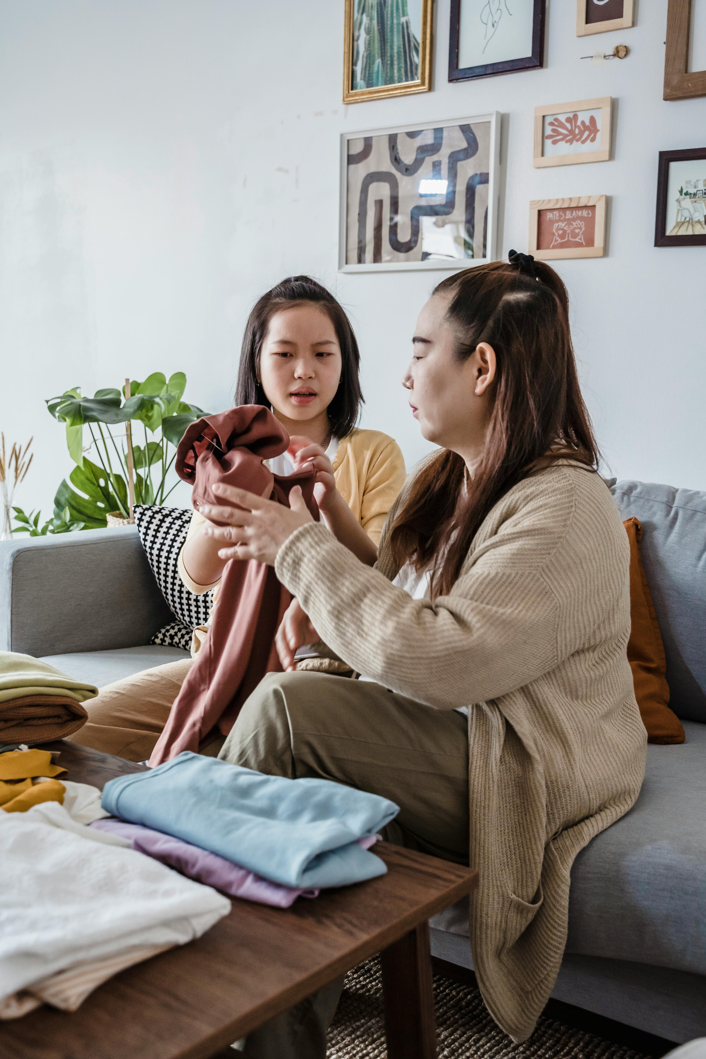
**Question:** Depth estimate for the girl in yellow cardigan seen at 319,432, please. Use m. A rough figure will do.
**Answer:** 2.8

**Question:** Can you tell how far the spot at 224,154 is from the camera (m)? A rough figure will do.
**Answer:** 3.7

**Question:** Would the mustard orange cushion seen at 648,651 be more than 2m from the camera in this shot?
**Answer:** Yes.

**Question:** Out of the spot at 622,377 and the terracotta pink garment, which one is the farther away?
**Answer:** spot at 622,377

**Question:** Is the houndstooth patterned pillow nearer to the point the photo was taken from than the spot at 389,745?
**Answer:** No.

